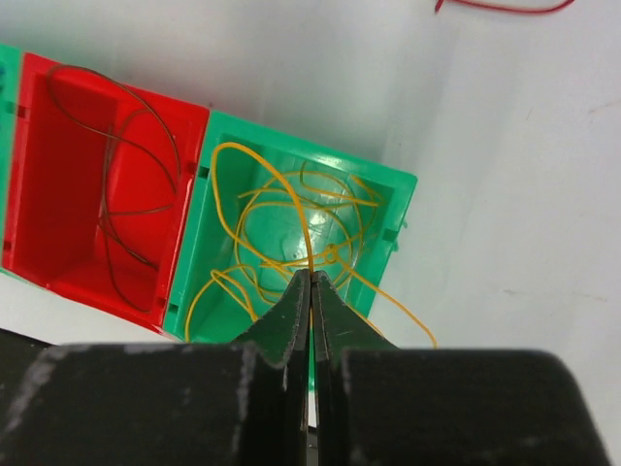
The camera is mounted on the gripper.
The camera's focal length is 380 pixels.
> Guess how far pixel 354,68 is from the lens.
approx. 267 mm
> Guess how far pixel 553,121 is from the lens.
approx. 254 mm
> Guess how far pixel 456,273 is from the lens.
approx. 285 mm
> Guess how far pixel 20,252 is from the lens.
approx. 254 mm
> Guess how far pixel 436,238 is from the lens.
approx. 282 mm
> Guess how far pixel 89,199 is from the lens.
approx. 298 mm
